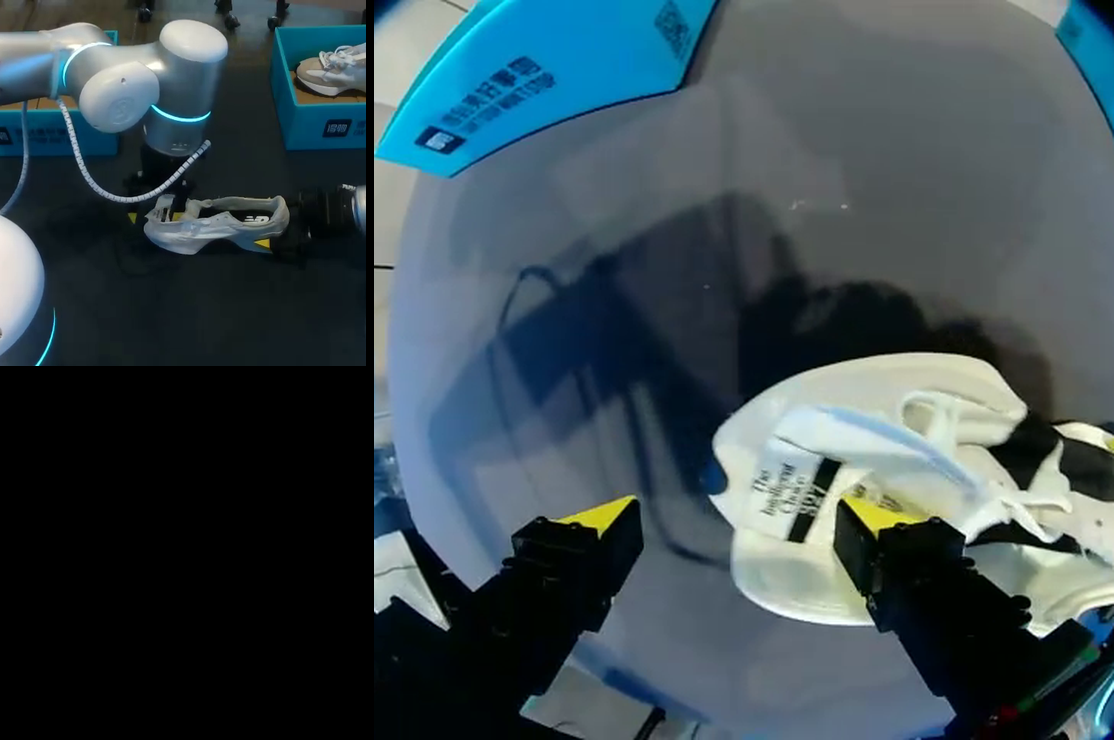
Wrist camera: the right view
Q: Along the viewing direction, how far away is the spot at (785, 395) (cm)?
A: 12.4 cm
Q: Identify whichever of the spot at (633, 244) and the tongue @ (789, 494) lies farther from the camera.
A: The spot at (633, 244)
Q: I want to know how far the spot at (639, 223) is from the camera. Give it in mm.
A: 179 mm
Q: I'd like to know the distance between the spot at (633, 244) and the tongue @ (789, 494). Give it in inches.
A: 6.4 in
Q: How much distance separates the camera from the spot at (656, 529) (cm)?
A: 19.4 cm
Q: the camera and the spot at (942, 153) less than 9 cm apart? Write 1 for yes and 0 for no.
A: 0
